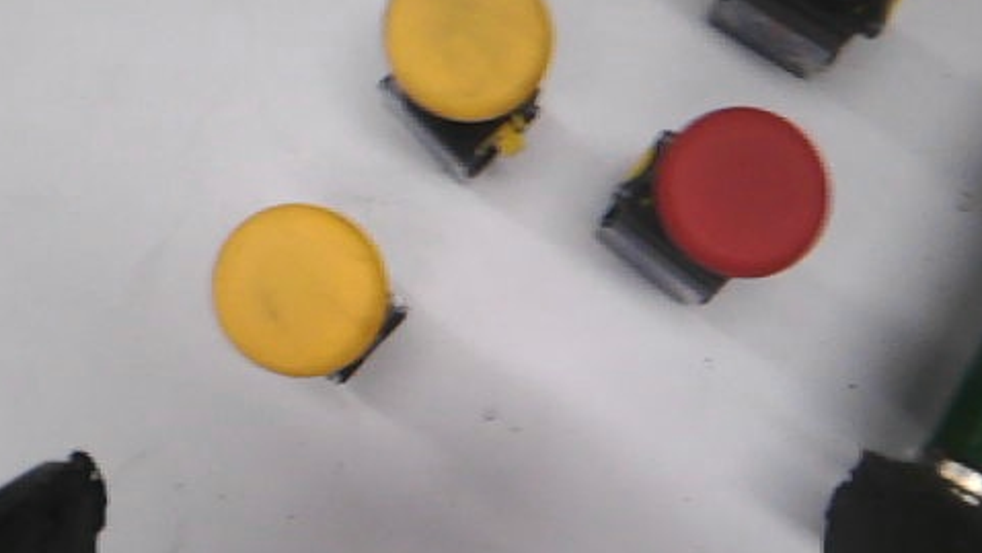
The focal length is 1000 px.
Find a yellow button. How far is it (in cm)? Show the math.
Pixel: (467, 23)
Opposite edges: (385, 35), (551, 35)
Apparent size = 551 - 385 = 166 px
Actual size ~ 3.6 cm
Distance from the camera = focal length * actual size / apparent size = 1000 * 3.6 / 166 = 21.7 cm
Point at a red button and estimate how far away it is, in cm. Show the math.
Pixel: (742, 198)
Opposite edges: (654, 192), (826, 192)
Apparent size = 826 - 654 = 172 px
Actual size ~ 3.7 cm
Distance from the camera = focal length * actual size / apparent size = 1000 * 3.7 / 172 = 21.5 cm
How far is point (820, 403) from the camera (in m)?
0.291
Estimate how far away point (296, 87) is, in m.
0.292
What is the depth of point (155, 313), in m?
0.285
